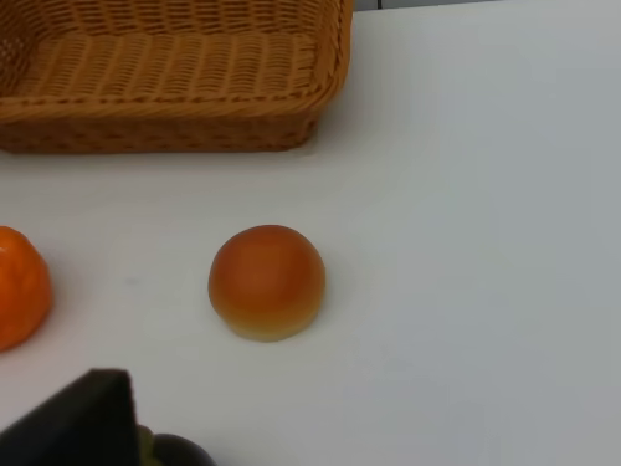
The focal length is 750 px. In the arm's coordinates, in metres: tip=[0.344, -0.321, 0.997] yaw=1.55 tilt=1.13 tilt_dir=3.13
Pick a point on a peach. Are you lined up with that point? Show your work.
Peach: at (265, 281)
Spot straight below the gripper: below the image
Gap right in the image ≈ -0.071 m
Gap up in the image ≈ 0.190 m
Image right, in the arm's axes = (cos(yaw), sin(yaw)) = (cos(1.55), sin(1.55)) = (0.021, 1.000)
Image up, in the arm's axes = (-sin(yaw), cos(yaw)) = (-1.000, 0.021)
Move = gap right · image right + gap up · image up = -0.071 · (0.021, 1.000) + 0.190 · (-1.000, 0.021) = (-0.191, -0.067) m
Target = tip + move = (0.344, -0.321) + (-0.191, -0.067) = (0.153, -0.388) m
Length of the move = √((-0.191)² + (-0.067)²) = 0.202 m
Lined up (within 0.02 m)? 0.202 ≥ 0.02, so no
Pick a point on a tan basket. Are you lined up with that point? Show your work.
Tan basket: at (174, 133)
Spot straight below the gripper: below the image
Gap right in the image ≈ -0.151 m
Gap up in the image ≈ 0.335 m
Image right, in the arm's axes = (cos(yaw), sin(yaw)) = (cos(1.55), sin(1.55)) = (0.021, 1.000)
Image up, in the arm's axes = (-sin(yaw), cos(yaw)) = (-1.000, 0.021)
Move = gap right · image right + gap up · image up = -0.151 · (0.021, 1.000) + 0.335 · (-1.000, 0.021) = (-0.338, -0.144) m
Target = tip + move = (0.344, -0.321) + (-0.338, -0.144) = (0.006, -0.465) m
Length of the move = √((-0.338)² + (-0.144)²) = 0.367 m
Lined up (within 0.02 m)? 0.367 ≥ 0.02, so no
